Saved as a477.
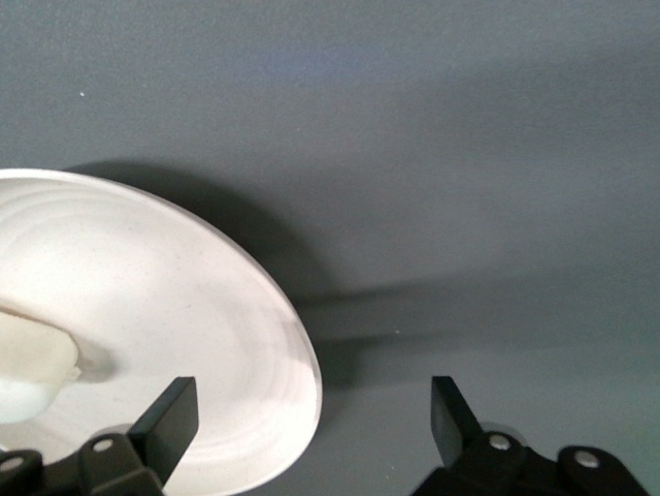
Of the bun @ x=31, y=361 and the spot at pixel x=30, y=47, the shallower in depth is the spot at pixel x=30, y=47.
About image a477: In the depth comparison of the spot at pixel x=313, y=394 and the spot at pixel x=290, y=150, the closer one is the spot at pixel x=290, y=150.
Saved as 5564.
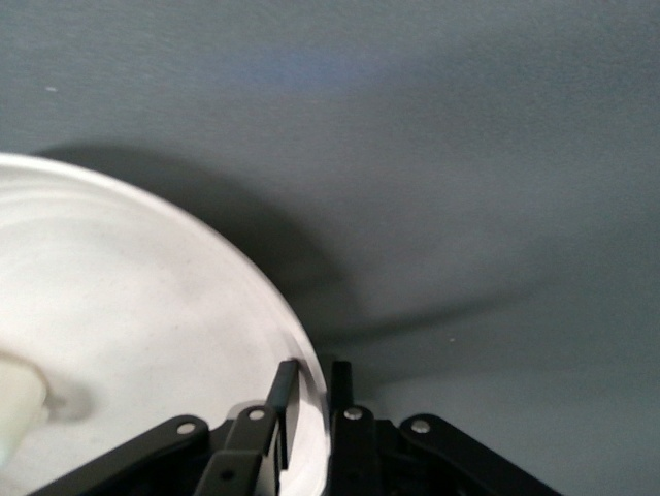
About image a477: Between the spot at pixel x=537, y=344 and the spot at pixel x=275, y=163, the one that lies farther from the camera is the spot at pixel x=537, y=344.
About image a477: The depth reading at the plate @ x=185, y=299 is 186 millimeters.
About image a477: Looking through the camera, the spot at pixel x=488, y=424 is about 216 millimeters away.
